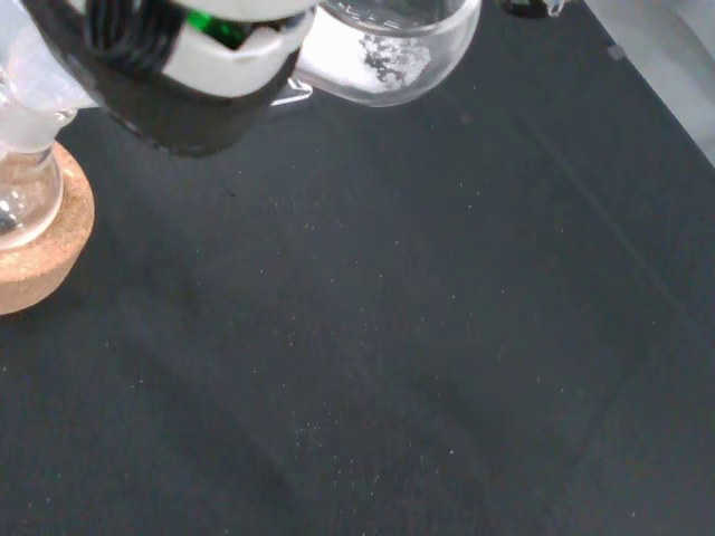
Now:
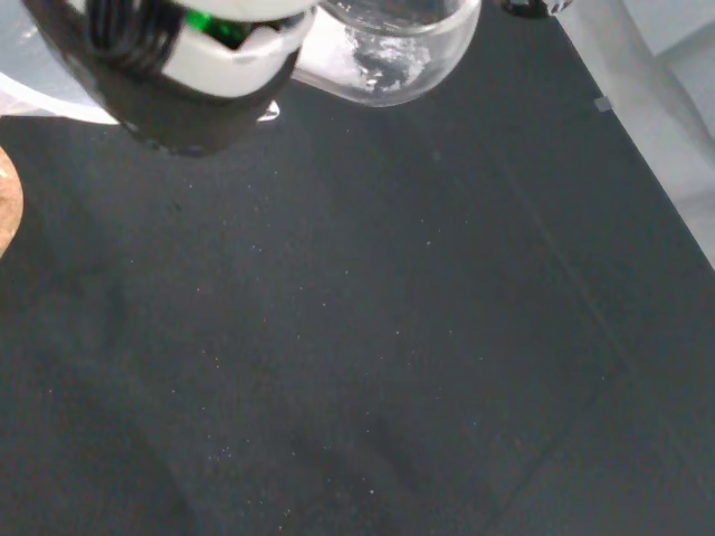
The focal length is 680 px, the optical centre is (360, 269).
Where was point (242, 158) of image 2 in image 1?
[283, 139]
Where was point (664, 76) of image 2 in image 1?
[671, 20]
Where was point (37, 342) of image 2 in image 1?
[121, 336]
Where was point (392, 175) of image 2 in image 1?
[426, 143]
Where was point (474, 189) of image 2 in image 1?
[505, 149]
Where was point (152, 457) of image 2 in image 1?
[244, 437]
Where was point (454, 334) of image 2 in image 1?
[506, 294]
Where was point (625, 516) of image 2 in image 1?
[692, 457]
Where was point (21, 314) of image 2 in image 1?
[103, 310]
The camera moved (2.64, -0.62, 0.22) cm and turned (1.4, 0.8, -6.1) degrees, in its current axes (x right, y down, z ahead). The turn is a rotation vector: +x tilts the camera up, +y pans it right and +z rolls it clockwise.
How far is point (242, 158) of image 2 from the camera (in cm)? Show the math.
Same point in image 1: (283, 139)
Lens distortion: small
With the camera's turn undone = (283, 139) rotated by (-1.4, -0.8, 6.1) degrees = (287, 148)
Disparity in x = 287 - 242 = 45 px
Pixels from centre = 287 - 360 = -73 px
Depth = (focal length × move right - pixels from centre × move ahead) / disparity = (680 × 2.64 - (-73) × 0.22) / 45 = (1795.2 - (-16.06)) / 45 = 1811.26 / 45 = 40.3 cm
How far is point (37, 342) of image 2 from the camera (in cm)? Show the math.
Same point in image 1: (121, 336)
Lens distortion: small
With the camera's turn undone = (121, 336) rotated by (-1.4, -0.8, 6.1) degrees = (103, 327)
Disparity in x = 103 - 37 = 66 px
Pixels from centre = 103 - 360 = -257 px
Depth = (focal length × move right - pixels from centre × move ahead) / disparity = (680 × 2.64 - (-257) × 0.22) / 66 = (1795.2 - (-56.54)) / 66 = 1851.74 / 66 = 28.1 cm
